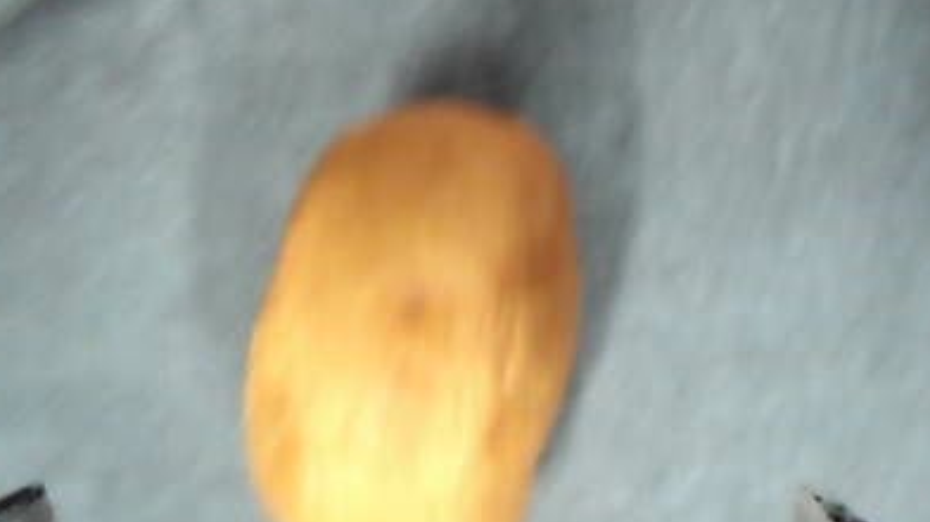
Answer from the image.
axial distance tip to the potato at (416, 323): 5 centimeters
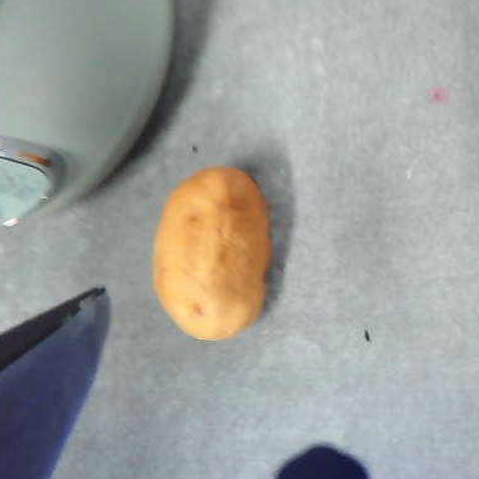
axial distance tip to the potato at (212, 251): 14 centimeters
